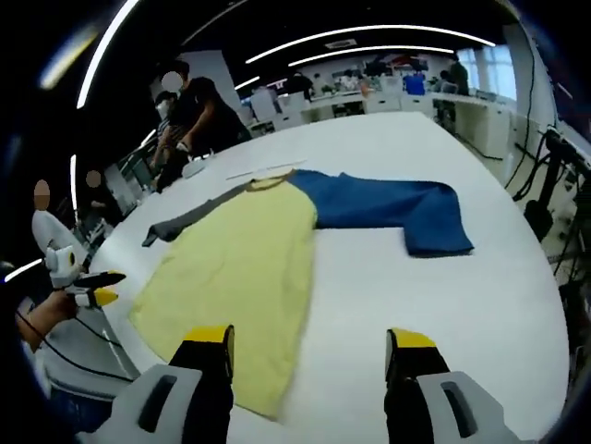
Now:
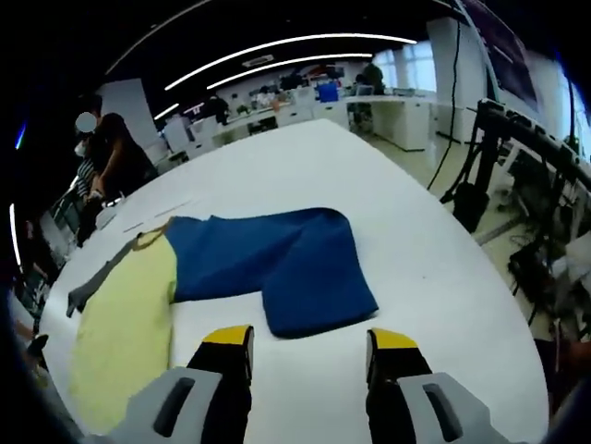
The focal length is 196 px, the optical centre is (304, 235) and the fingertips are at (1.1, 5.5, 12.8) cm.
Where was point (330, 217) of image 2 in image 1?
[443, 190]
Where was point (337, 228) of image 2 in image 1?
[449, 197]
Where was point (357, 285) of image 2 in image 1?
[461, 233]
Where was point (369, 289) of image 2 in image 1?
[468, 236]
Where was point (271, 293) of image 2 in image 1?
[407, 227]
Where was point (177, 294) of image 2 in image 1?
[319, 223]
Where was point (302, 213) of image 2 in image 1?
[421, 183]
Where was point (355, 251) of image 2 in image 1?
[460, 212]
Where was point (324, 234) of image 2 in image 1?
[440, 199]
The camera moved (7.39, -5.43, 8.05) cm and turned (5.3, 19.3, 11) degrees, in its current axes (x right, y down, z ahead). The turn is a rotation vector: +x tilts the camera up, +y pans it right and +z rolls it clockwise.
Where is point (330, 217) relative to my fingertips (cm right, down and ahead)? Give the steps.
In image 1: (443, 190)
Lens distortion: too large to triangulate
Estimated depth ~ 21.0 cm
Right of the camera = (x - centre x) * depth / focal length = (330 - 304) * 21.0 / 196 = 2.8 cm
Down from the camera = (y - centre y) * depth / focal length = (217 - 235) * 21.0 / 196 = -1.9 cm
Offset = (right, down, depth) - fingertips = (2.8, -1.9, 21.0) - (1.1, 5.5, 12.8) = (1.7, -7.4, 8.2) cm
Is that point where the fingertips would close? no
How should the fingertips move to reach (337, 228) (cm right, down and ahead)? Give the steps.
In image 1: (449, 197)
Lens distortion: too large to triangulate
Estimated depth ~ 19.9 cm
Right of the camera = (x - centre x) * depth / focal length = (337 - 304) * 19.9 / 196 = 3.4 cm
Down from the camera = (y - centre y) * depth / focal length = (228 - 235) * 19.9 / 196 = -0.7 cm
Offset = (right, down, depth) - fingertips = (3.4, -0.7, 19.9) - (1.1, 5.5, 12.8) = (2.3, -6.2, 7.1) cm
Is that point where the fingertips would close? no
